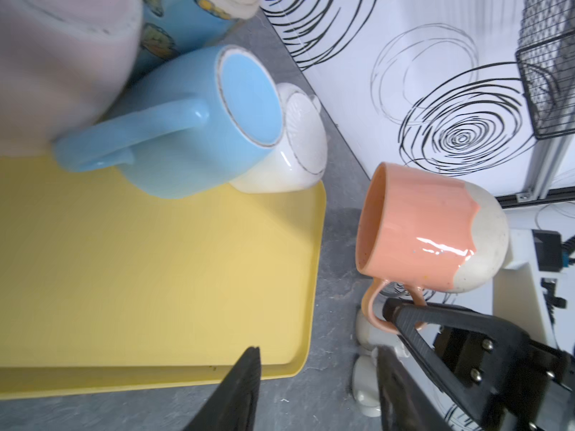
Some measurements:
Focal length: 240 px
**To wedge a folded napkin into the gap between the peach mug at [432, 231] and the blue mug at [193, 126], which side of the peach mug at [432, 231] should it go against, from the camera's view: right or left?**
left

**Suppose the robot spins its wrist half a turn around the camera's viewing axis. Would the handle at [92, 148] then appear left or right of the blue mug at [193, 126]?**
right

**Which side edge of the image is the handle not nearer to than the peach mug at [432, 231], right or left?**
right

